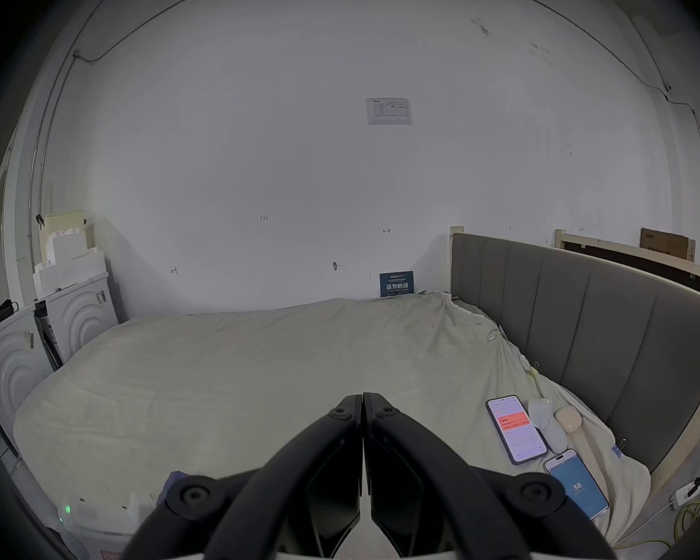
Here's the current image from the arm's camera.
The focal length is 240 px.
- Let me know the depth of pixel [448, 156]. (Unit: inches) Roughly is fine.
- ~42 in
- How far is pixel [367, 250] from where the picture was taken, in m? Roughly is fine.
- ~1.19 m
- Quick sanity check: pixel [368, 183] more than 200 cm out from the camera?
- no
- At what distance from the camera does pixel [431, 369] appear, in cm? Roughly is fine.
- ~55 cm
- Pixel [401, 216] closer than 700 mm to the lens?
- no
